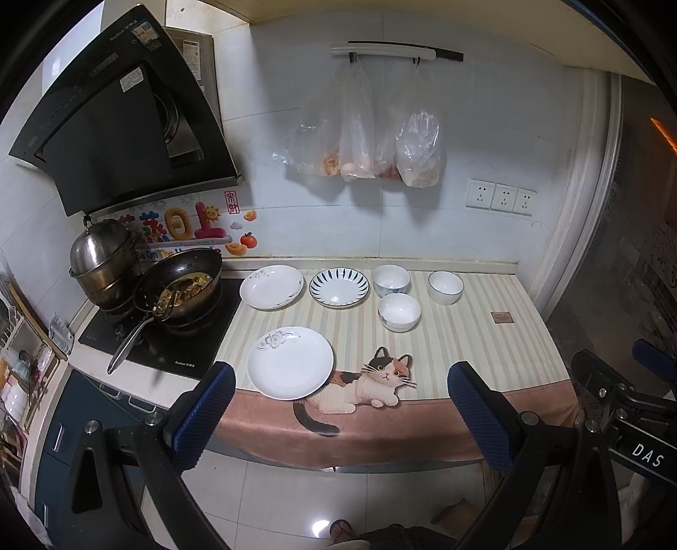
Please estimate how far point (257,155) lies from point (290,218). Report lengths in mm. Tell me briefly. About 223 mm, straight-line.
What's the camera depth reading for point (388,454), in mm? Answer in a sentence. The depth is 497 mm.
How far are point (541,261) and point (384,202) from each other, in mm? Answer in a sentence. I get 590 mm.
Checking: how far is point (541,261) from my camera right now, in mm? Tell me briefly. Around 694 mm.
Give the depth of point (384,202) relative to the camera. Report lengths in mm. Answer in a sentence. I'd estimate 720 mm.
